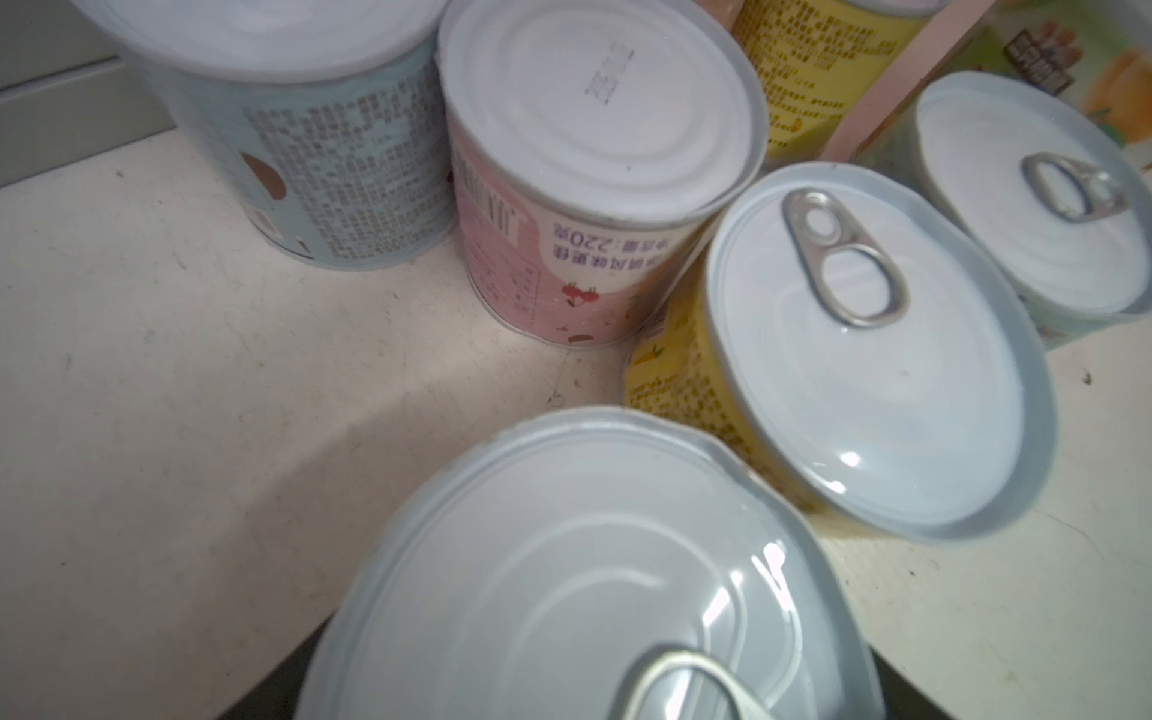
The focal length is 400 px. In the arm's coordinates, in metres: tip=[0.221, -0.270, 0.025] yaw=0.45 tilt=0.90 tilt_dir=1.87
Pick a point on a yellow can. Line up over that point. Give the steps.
Yellow can: pixel (873, 348)
Spot straight below the gripper: (564, 580)
Error right in the image ≈ 0.051 m
Error up in the image ≈ 0.041 m
Image right, in the arm's axes = (cos(yaw), sin(yaw)) = (cos(0.45), sin(0.45)) = (0.900, 0.435)
Image up, in the arm's axes = (-sin(yaw), cos(yaw)) = (-0.435, 0.900)
Move = error right · image right + error up · image up = 0.051 · (0.900, 0.435) + 0.041 · (-0.435, 0.900) = (0.028, 0.059) m
Goal = tip + move = (0.221, -0.270) + (0.028, 0.059) = (0.249, -0.211) m
Distance to move = √(0.028² + 0.059²) = 0.065 m
Lined up before the move (within 0.02 m)? 0.065 ≥ 0.02, so no
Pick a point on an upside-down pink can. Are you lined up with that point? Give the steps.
Upside-down pink can: pixel (599, 125)
Spot straight below the gripper: (564, 580)
Error right in the image ≈ -0.003 m
Error up in the image ≈ 0.085 m
Image right, in the arm's axes = (cos(yaw), sin(yaw)) = (cos(0.45), sin(0.45)) = (0.900, 0.435)
Image up, in the arm's axes = (-sin(yaw), cos(yaw)) = (-0.435, 0.900)
Move = error right · image right + error up · image up = -0.003 · (0.900, 0.435) + 0.085 · (-0.435, 0.900) = (-0.040, 0.075) m
Goal = tip + move = (0.221, -0.270) + (-0.040, 0.075) = (0.181, -0.195) m
Distance to move = √((-0.040)² + 0.075²) = 0.085 m
Lined up (within 0.02 m)? 0.085 ≥ 0.02, so no
